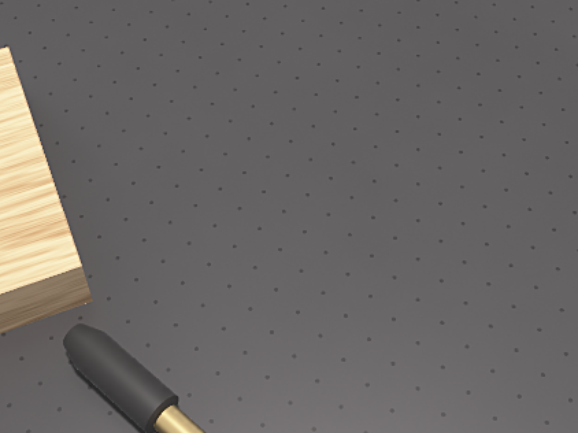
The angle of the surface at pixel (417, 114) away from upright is 90°.
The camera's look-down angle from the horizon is 56°.
